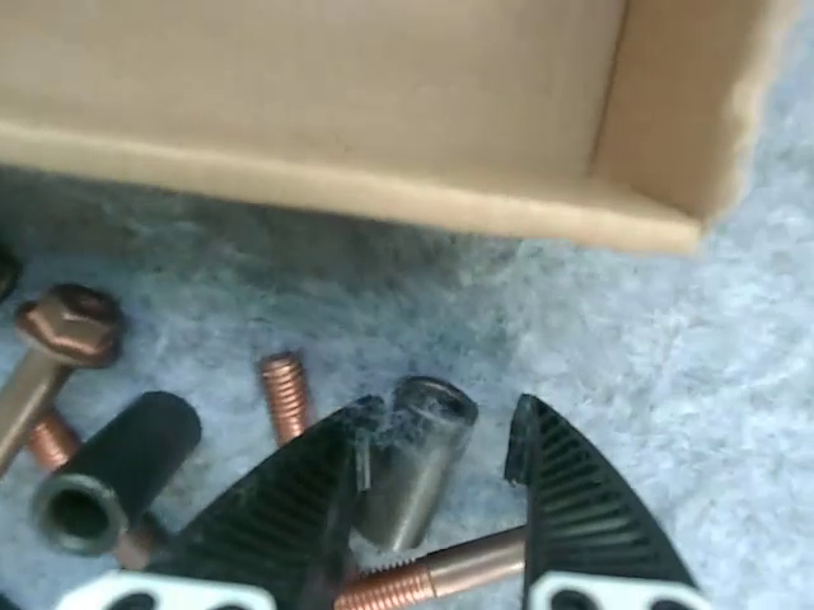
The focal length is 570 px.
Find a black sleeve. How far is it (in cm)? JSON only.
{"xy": [413, 459], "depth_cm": 11.1}
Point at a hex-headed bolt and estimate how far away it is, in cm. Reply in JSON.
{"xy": [57, 336], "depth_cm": 11.2}
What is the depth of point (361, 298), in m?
0.122
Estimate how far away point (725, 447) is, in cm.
12.7
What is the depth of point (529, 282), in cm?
11.9
